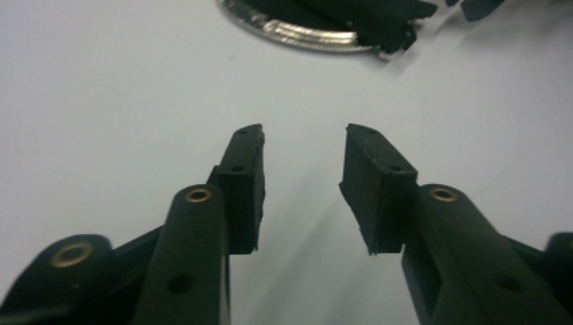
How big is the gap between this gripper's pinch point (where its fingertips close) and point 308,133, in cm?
7.0

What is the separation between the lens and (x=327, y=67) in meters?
0.212

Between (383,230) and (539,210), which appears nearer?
(383,230)

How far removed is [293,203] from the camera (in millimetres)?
149

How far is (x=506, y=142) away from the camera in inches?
6.80

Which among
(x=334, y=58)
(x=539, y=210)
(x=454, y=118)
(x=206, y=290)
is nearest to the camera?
(x=206, y=290)

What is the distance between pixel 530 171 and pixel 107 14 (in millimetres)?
331

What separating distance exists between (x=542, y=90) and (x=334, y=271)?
195mm

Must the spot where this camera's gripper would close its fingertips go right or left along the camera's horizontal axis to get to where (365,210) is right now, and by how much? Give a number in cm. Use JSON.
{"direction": "right", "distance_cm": 1.9}

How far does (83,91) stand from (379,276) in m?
0.214

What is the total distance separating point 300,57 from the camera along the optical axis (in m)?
0.218

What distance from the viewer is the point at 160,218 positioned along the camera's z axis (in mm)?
143

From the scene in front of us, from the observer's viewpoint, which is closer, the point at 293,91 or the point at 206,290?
the point at 206,290

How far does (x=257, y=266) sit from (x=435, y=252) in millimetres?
86

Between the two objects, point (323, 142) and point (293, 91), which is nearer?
point (323, 142)

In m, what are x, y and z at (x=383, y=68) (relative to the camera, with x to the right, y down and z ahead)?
(0.070, -0.068, 0.211)

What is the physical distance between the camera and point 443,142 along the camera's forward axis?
0.566 feet

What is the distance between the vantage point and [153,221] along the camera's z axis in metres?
0.142

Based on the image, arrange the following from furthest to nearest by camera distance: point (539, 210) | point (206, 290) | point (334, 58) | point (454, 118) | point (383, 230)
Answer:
point (334, 58) > point (454, 118) > point (539, 210) > point (383, 230) > point (206, 290)

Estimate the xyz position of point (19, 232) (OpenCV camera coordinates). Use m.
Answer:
(-0.127, 0.033, 0.139)

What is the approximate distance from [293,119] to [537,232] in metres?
0.138

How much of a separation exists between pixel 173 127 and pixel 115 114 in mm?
41

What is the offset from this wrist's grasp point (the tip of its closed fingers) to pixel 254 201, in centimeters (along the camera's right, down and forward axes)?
(-1.4, 1.5, -2.5)

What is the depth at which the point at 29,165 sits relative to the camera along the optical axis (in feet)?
0.526

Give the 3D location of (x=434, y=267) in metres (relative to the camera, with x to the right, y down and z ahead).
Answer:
(0.035, 0.025, 0.068)

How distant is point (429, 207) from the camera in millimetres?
70

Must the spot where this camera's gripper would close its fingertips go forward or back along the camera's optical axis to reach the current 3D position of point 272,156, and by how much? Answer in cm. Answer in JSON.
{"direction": "forward", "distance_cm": 5.9}
